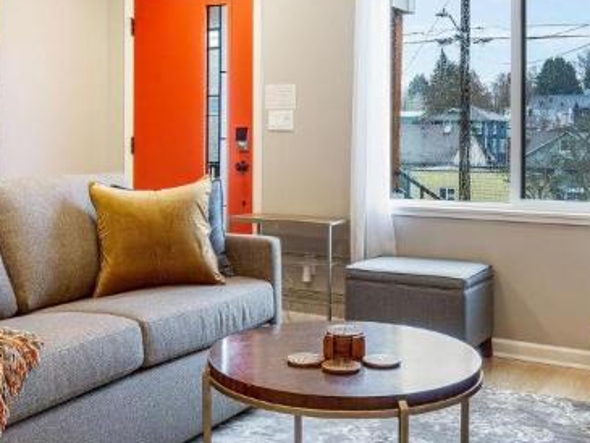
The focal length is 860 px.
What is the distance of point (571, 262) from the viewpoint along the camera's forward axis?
4.22m

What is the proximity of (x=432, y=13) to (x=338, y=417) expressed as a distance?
296 centimetres

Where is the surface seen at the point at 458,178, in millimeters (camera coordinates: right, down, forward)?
(851, -236, 4565)

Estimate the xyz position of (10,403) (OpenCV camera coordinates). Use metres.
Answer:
(-0.74, 0.46, 2.28)

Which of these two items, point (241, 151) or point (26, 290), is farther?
point (241, 151)

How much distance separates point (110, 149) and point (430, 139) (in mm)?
2170

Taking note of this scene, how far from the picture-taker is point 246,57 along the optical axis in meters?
5.03

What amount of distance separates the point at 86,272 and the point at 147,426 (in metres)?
0.77

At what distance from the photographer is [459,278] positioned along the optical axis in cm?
404

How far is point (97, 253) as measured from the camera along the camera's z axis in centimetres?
345

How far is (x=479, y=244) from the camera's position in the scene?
4.45 meters

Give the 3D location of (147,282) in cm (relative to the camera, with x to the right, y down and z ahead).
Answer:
(-58, 23, 339)

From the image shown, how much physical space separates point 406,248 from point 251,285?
4.50 feet

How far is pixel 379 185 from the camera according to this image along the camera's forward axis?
15.0ft

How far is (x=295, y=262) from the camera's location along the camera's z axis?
4.90 metres

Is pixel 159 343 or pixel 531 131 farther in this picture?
pixel 531 131

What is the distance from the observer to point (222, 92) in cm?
518

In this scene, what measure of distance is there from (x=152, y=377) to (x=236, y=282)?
0.77 metres

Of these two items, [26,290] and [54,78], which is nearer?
[26,290]

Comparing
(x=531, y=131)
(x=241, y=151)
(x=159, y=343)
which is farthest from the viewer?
(x=241, y=151)

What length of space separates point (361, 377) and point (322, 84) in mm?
2730

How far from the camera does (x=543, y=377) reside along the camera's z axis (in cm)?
404

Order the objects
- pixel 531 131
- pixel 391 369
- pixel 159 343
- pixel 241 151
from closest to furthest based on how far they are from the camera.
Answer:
pixel 391 369 < pixel 159 343 < pixel 531 131 < pixel 241 151
